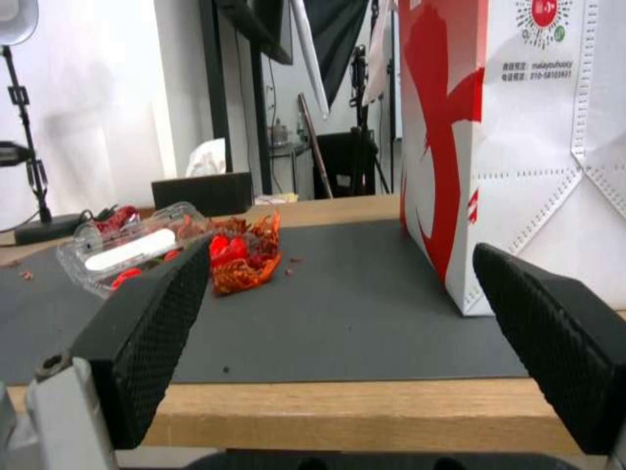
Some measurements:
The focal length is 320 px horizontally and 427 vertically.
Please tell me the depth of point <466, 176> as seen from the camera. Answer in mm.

266 mm

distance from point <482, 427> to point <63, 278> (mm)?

592 mm

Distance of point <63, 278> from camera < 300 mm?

No

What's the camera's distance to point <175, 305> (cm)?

9.2 cm

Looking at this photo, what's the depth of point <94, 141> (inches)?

35.1 in

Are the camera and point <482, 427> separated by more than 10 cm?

Yes

